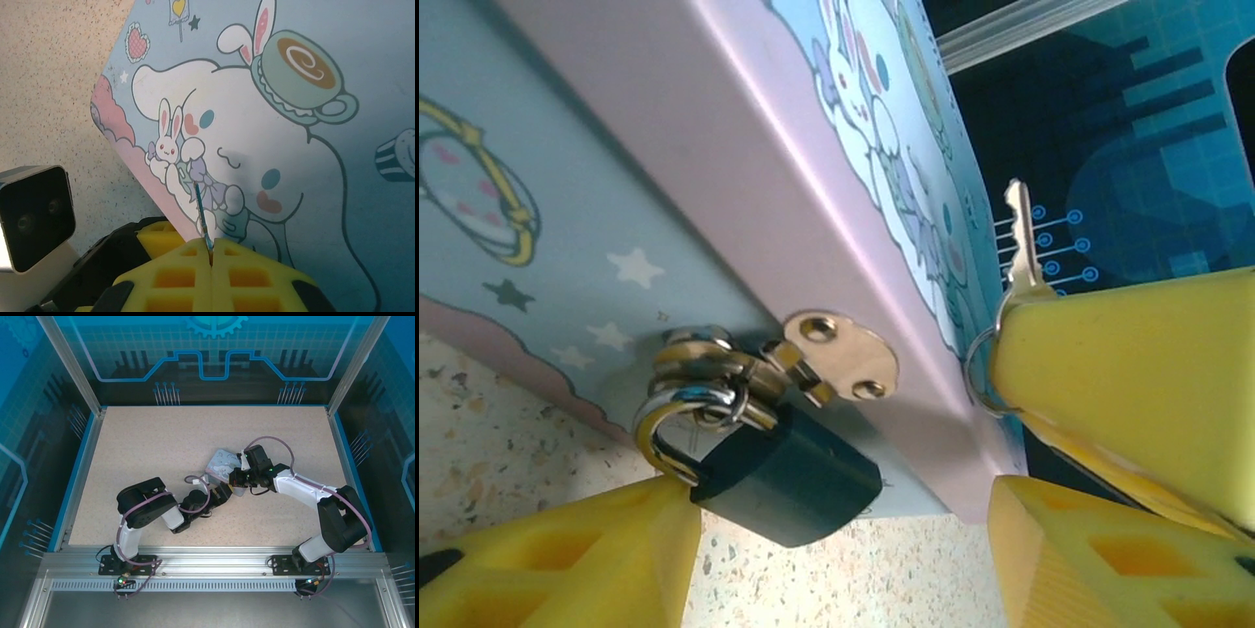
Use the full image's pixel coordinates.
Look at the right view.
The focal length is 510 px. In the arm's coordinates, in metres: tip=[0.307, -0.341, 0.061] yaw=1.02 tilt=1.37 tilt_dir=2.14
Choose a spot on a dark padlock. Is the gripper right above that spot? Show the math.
Dark padlock: pixel (785, 474)
Going straight down, the gripper lands at: (843, 499)
Error right in the image ≈ -0.017 m
Error up in the image ≈ 0.001 m
Image right, in the arm's axes = (cos(yaw), sin(yaw)) = (cos(1.02), sin(1.02)) = (0.523, 0.852)
Image up, in the arm's axes = (-sin(yaw), cos(yaw)) = (-0.852, 0.523)
Move = error right × image right + error up × image up = -0.017 × (0.523, 0.852) + 0.001 × (-0.852, 0.523) = (-0.010, -0.014) m
New position = tip + move = (0.307, -0.341) + (-0.010, -0.014) = (0.297, -0.355) m
Length of the move = √((-0.010)² + (-0.014)²) = 0.017 m
Lined up (within 0.02 m)? 0.017 < 0.02, so yes
